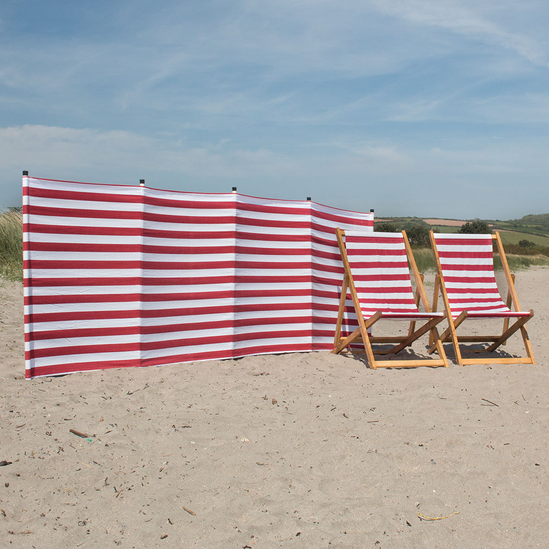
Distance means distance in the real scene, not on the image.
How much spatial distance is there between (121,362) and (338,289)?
2.68 m

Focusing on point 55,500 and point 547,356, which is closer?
point 55,500

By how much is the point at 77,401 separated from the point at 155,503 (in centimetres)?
163

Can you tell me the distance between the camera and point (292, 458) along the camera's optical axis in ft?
10.8

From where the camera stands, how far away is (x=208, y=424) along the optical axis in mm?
3801

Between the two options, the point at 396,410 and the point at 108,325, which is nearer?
the point at 396,410

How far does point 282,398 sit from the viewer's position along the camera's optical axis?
171 inches

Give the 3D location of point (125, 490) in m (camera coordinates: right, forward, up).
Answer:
(-0.85, 2.89, -1.23)

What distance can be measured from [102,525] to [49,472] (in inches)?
26.5

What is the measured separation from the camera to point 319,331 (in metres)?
6.02

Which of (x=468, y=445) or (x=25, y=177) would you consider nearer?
(x=468, y=445)

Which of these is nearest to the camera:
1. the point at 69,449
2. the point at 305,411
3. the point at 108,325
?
the point at 69,449

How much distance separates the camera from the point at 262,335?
18.7 ft

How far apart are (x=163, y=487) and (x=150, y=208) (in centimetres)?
292

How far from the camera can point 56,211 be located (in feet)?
15.3

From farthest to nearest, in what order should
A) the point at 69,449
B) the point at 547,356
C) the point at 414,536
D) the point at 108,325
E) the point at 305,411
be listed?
the point at 547,356 → the point at 108,325 → the point at 305,411 → the point at 69,449 → the point at 414,536

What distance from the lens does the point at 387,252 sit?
239 inches

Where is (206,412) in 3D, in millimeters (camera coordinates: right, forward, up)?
(-536, 4020, -1088)

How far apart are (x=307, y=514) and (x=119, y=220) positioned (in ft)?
10.9

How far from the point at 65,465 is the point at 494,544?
2.45m

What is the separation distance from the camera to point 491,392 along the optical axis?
459cm

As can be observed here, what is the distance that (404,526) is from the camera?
2.59 metres

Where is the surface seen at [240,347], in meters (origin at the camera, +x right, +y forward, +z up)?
(-0.37, 5.54, -0.79)
